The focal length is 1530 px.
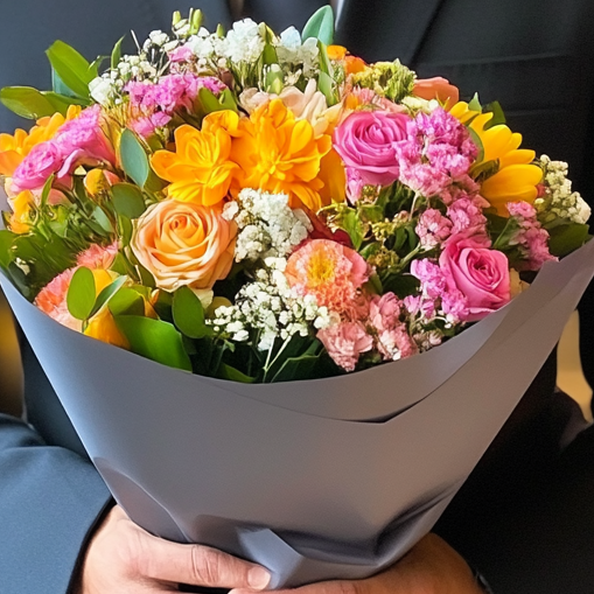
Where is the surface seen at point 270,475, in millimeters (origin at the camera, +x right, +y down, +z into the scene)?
(-14, 96, 831)

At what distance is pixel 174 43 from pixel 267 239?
157 millimetres

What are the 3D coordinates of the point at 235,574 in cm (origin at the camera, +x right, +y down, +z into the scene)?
(-4, 16, 90)

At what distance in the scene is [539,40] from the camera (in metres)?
1.15

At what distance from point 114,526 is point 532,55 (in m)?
0.47

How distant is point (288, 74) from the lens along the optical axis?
35.1 inches

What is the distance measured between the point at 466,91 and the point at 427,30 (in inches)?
2.2

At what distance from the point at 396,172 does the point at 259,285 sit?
0.09 m

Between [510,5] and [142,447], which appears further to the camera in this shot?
[510,5]

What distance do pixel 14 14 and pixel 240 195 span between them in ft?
1.45

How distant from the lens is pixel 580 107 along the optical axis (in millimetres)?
1149

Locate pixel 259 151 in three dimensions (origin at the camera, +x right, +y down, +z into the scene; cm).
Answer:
(-2, -8, 82)

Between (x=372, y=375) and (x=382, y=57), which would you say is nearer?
(x=372, y=375)

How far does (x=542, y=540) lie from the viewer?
1.05 meters

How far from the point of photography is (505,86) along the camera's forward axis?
1.13m

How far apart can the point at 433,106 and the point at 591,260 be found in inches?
4.9

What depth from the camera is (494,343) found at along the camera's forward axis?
814 mm

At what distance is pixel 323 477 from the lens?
83 centimetres

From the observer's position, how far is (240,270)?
84cm

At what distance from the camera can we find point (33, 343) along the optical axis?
0.83 metres

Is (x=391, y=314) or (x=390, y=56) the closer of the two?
(x=391, y=314)
